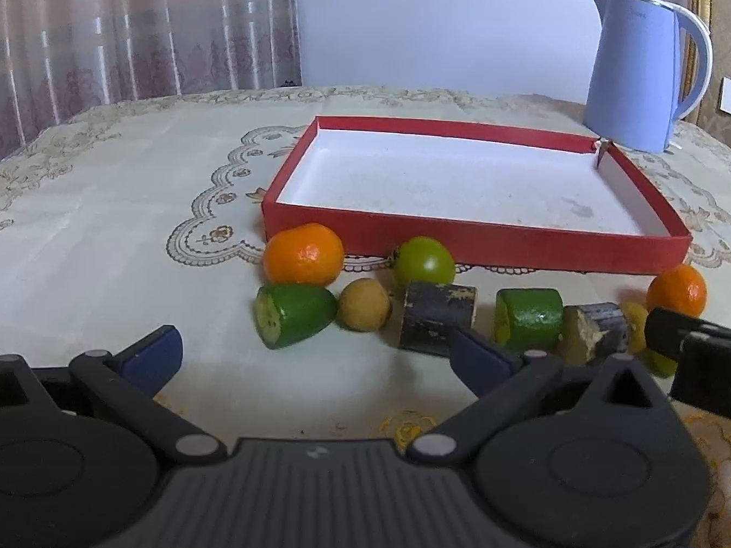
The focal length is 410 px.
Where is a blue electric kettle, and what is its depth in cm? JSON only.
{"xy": [641, 74], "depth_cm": 39.9}
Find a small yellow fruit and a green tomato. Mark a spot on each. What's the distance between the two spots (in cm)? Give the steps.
Small yellow fruit: at (363, 305), depth ≈ 19.1 cm
Green tomato: at (424, 262), depth ≈ 20.6 cm
Gap across the image ≈ 3.9 cm
Depth gap = 20.6 - 19.1 = 1.5 cm
Distance = sqrt(gap across the image^2 + depth gap^2) = sqrt(3.9^2 + 1.5^2) = 4.2 cm
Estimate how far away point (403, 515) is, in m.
0.044
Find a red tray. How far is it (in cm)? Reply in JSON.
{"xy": [469, 242], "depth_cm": 23.1}
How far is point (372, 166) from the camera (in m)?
0.368
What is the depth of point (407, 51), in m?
1.134
